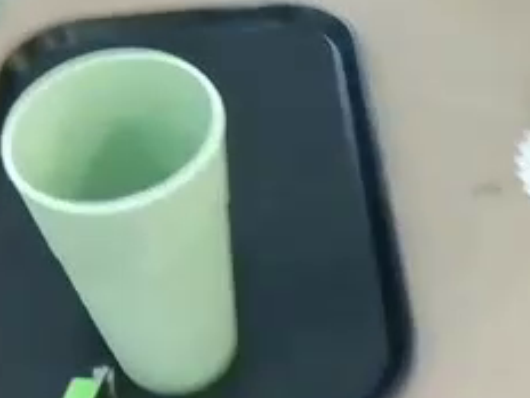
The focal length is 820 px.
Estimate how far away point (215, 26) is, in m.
0.607
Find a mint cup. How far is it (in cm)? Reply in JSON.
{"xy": [115, 154], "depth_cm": 36.4}
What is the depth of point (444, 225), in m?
0.477
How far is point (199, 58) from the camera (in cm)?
58.5
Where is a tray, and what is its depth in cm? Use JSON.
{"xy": [323, 360], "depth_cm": 41.3}
